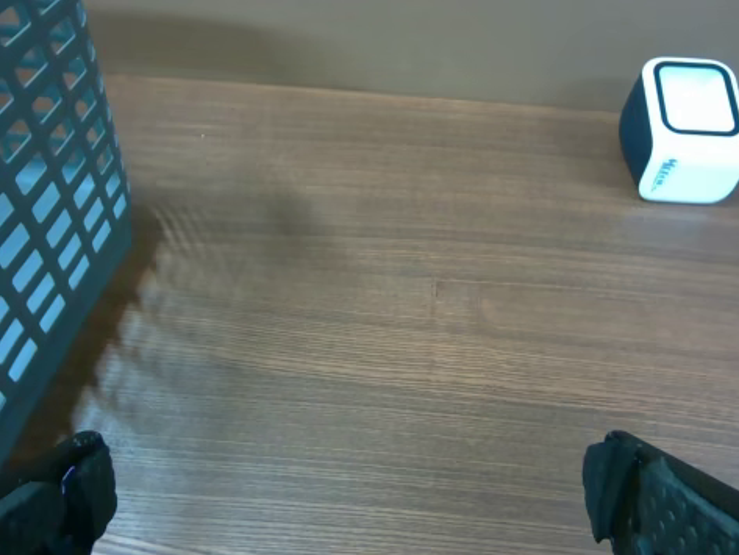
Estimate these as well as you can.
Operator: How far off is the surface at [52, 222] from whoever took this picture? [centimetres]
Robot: It's about 31.0 centimetres away.
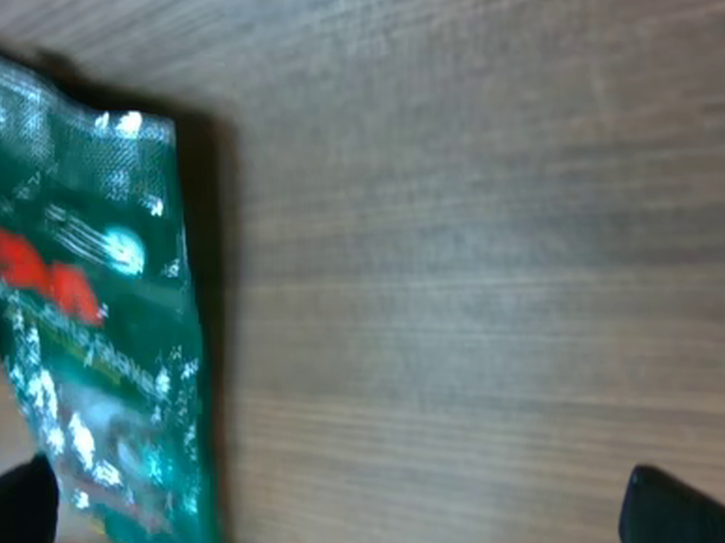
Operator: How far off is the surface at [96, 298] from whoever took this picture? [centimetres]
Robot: It's about 20.7 centimetres away.
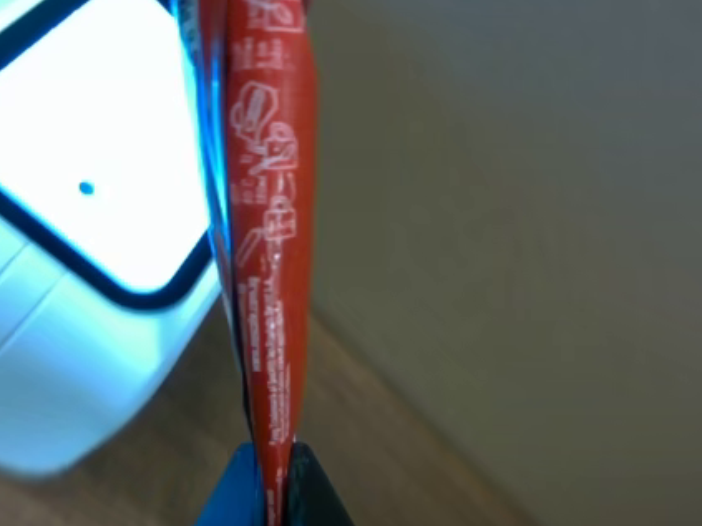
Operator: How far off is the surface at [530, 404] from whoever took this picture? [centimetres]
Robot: It's about 31.2 centimetres away.
